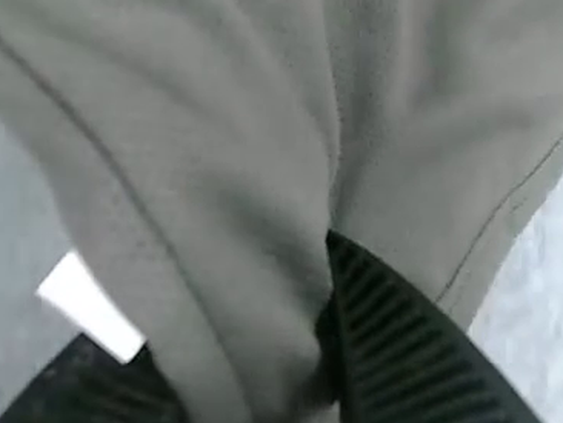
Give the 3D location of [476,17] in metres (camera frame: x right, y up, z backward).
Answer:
(0.046, 0.046, -0.162)

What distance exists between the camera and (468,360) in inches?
3.83

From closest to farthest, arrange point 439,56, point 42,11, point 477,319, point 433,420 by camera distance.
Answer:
point 433,420, point 42,11, point 439,56, point 477,319

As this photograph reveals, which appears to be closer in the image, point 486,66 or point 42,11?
point 42,11

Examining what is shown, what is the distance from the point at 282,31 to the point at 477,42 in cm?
5.5

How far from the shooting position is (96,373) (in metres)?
0.097

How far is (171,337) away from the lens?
0.345ft

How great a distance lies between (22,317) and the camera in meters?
0.186

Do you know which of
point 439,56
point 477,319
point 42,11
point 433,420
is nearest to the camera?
point 433,420

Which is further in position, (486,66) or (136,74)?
(486,66)

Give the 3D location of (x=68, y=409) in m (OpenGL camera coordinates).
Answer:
(-0.026, -0.025, -0.091)

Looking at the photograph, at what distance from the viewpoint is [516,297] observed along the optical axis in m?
0.269

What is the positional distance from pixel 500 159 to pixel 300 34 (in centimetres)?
7.2

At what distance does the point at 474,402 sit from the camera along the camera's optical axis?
91mm

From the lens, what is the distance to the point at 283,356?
0.390 ft

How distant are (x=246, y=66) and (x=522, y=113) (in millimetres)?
82

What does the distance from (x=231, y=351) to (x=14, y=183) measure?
3.10 inches

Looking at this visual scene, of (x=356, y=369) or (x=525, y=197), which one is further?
(x=525, y=197)

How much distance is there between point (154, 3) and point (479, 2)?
8.0 cm

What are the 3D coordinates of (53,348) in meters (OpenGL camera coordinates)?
(-0.061, -0.036, -0.195)

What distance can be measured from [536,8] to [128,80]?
0.343 ft

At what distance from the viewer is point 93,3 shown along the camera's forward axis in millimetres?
120

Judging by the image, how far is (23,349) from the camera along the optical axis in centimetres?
19.3
